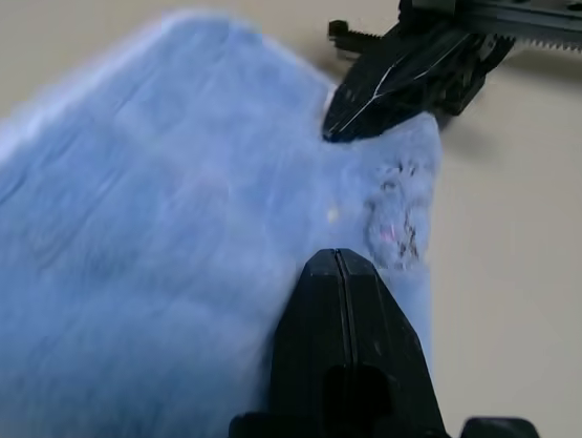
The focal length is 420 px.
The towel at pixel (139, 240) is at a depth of 11.5 cm.
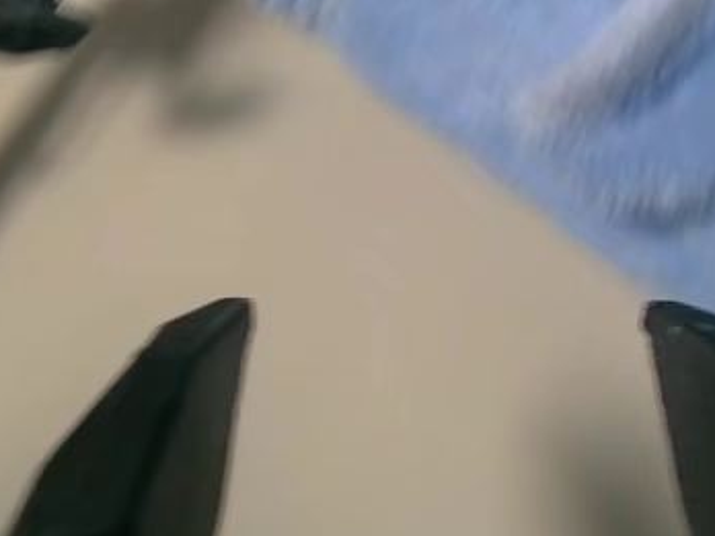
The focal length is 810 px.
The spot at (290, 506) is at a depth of 18.9 cm.
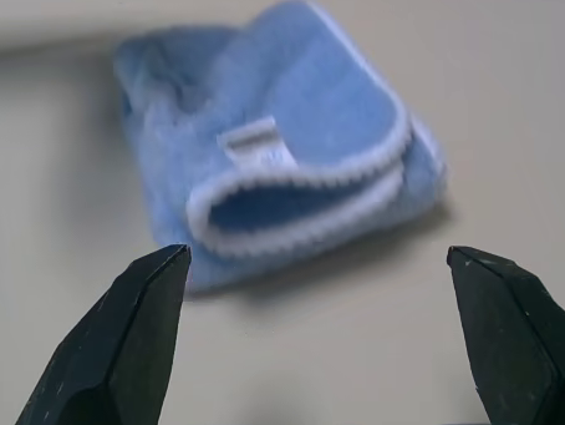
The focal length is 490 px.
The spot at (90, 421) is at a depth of 7.4 cm.
